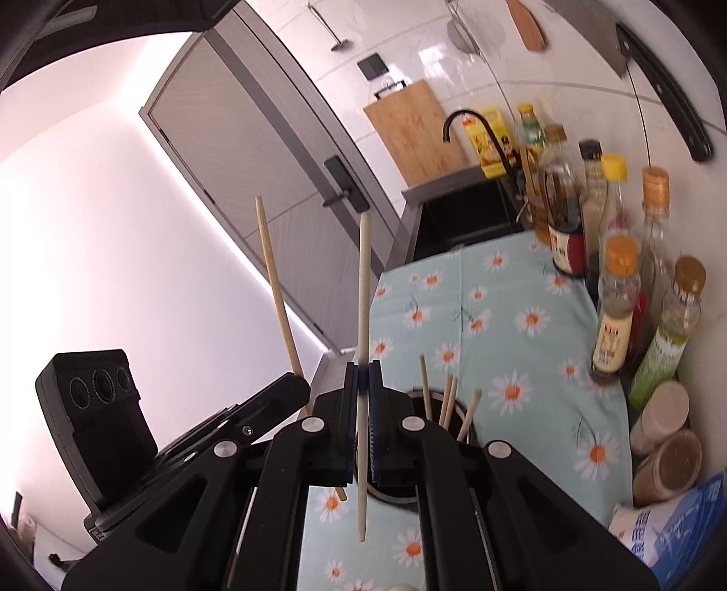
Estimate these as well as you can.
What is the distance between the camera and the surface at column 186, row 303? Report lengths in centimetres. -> About 124.4 cm.
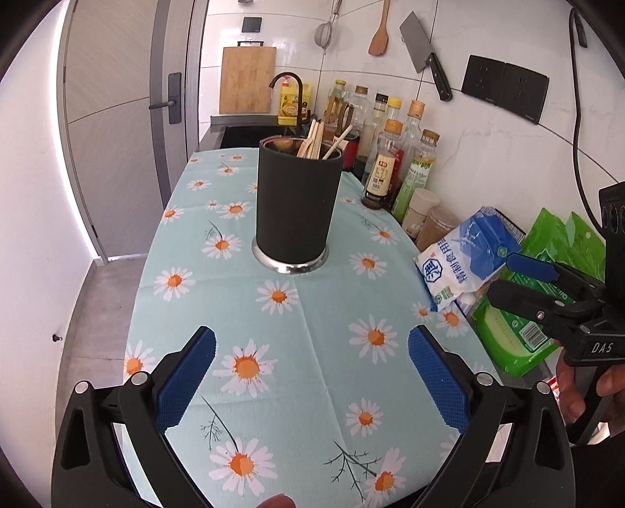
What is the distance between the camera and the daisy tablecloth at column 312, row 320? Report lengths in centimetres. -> About 28.9 cm.
